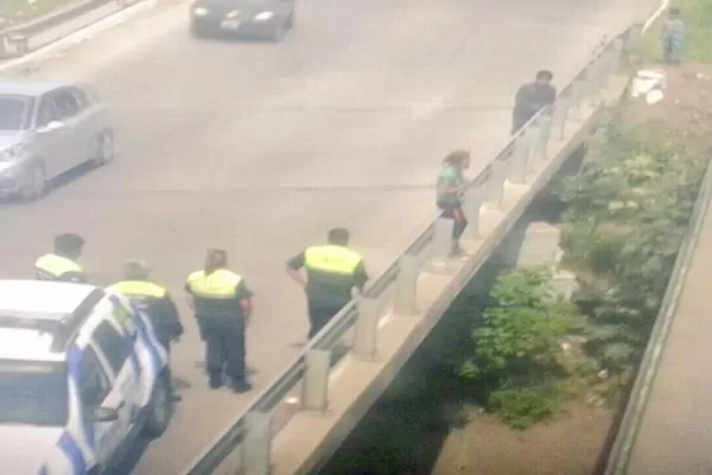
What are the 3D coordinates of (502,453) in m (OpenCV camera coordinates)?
(1.81, 2.66, 17.84)

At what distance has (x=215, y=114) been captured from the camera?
85.0 ft

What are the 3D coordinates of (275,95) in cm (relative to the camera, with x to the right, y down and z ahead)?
(-153, -270, 2752)

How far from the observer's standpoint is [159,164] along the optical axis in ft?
73.6

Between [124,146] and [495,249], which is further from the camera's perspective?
[124,146]

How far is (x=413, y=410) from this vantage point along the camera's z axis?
17312mm

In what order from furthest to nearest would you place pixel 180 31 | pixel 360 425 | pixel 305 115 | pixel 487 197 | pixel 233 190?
pixel 180 31 > pixel 305 115 > pixel 233 190 > pixel 487 197 > pixel 360 425

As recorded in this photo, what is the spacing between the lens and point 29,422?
9.88 metres

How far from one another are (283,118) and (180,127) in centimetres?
192

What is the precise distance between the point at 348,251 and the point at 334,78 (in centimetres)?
1671

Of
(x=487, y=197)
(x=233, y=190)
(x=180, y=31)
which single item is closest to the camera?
(x=487, y=197)

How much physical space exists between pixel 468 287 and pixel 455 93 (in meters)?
10.5

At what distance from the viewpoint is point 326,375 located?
1108 centimetres

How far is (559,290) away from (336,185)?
3632 mm

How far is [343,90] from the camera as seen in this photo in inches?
1113

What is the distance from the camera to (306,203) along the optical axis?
20.4 meters

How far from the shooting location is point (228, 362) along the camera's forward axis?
12758 millimetres

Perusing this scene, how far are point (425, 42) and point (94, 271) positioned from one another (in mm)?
17607

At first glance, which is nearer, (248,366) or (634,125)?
(248,366)

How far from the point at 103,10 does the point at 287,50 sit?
5399mm

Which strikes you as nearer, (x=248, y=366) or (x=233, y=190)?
(x=248, y=366)

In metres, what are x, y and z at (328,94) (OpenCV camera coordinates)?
(-0.54, -2.76, 27.91)

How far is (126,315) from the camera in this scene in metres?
11.5
